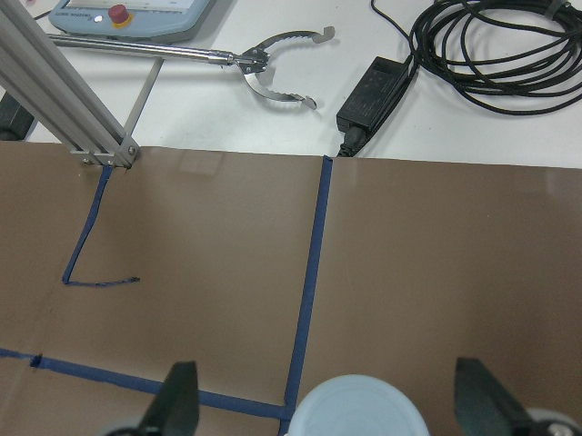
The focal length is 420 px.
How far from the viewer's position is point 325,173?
0.416 metres

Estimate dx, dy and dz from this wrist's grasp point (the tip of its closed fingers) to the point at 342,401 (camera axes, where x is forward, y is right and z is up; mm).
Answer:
(14, 9, -18)

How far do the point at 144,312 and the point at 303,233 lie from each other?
16.2 cm

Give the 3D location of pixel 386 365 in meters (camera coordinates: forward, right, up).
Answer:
(0.328, 0.072, -0.114)

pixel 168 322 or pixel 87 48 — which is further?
pixel 87 48

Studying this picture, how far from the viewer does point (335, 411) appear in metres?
0.173

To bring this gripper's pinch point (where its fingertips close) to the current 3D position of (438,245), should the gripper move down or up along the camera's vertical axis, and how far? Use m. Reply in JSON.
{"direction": "up", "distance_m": 0.034}

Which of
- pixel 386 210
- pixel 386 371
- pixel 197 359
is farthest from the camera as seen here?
pixel 386 210

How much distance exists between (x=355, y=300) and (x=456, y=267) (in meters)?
0.088

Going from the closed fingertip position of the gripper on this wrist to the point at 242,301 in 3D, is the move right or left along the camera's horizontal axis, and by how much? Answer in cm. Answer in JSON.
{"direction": "left", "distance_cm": 5.6}

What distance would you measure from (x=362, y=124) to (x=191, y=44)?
0.332 m

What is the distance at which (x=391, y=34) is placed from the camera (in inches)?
23.35

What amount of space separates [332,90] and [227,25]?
229 millimetres

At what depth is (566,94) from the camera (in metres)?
0.492

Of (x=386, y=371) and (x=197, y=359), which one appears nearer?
(x=386, y=371)

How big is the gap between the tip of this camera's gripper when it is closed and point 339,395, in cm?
2.4

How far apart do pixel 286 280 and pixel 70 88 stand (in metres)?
0.255

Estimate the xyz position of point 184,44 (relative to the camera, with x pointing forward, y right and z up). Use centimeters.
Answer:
(65.6, -16.9, 26.9)

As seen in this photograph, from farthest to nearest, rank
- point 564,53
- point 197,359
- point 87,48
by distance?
1. point 87,48
2. point 564,53
3. point 197,359

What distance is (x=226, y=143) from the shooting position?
556 millimetres

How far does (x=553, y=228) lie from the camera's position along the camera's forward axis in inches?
13.81

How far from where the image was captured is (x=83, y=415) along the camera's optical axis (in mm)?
353

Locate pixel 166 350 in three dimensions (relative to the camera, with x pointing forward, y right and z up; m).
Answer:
(0.366, -0.109, -0.114)

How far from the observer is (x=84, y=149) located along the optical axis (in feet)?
1.471

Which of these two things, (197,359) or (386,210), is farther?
(386,210)

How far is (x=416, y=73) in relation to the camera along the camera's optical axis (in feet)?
1.805

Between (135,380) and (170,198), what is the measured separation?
0.177 m
